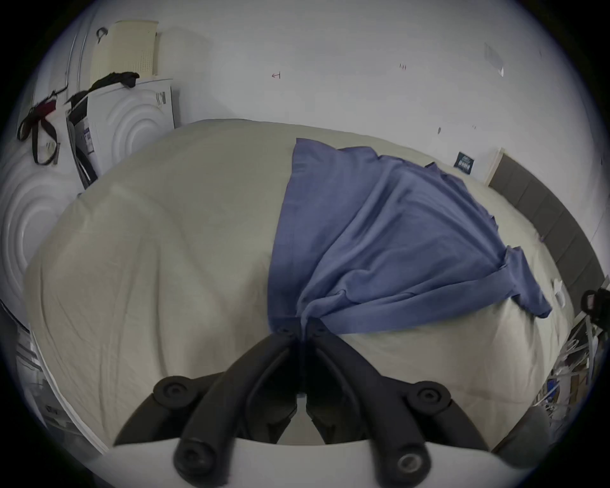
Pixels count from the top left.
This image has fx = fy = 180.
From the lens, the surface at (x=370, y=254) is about 19 centimeters away.
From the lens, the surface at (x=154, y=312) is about 12 centimeters away.
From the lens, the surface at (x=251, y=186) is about 27 centimeters away.
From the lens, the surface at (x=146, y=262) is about 15 centimeters away.
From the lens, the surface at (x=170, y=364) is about 9 centimeters away.
